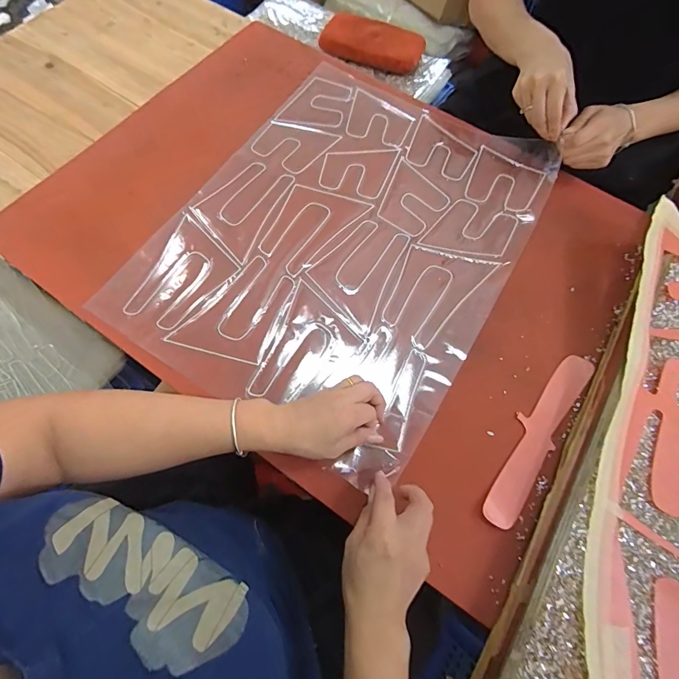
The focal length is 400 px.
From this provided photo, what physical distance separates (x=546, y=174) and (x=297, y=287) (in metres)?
0.386

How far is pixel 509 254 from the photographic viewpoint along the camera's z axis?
1.758 ft

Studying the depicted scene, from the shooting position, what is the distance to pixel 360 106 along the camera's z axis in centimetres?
64.6

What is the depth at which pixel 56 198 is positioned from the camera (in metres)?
0.562

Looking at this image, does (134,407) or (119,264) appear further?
(119,264)

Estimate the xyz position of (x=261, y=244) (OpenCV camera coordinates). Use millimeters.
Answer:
(-108, -132, 546)

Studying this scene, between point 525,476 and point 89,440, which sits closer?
point 89,440

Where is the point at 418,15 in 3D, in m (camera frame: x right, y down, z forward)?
(0.295, -1.204, 1.470)

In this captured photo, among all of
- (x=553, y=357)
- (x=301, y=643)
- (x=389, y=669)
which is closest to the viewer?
(x=389, y=669)

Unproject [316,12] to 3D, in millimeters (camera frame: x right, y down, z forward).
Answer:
(-65, -925, 1121)

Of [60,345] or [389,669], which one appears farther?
[60,345]

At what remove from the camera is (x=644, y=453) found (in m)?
0.452

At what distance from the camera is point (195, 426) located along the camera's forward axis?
374 millimetres

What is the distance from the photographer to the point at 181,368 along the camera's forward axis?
479mm

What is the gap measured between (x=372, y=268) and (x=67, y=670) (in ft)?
1.522

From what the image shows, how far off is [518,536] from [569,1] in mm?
829

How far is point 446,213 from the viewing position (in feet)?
1.884

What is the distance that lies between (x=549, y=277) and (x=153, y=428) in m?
0.521

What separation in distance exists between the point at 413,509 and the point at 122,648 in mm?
242

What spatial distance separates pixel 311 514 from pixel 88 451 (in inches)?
12.33

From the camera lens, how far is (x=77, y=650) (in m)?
0.208

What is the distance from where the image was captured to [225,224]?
0.561m

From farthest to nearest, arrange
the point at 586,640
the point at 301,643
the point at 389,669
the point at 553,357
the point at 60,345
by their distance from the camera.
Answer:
1. the point at 60,345
2. the point at 553,357
3. the point at 301,643
4. the point at 586,640
5. the point at 389,669
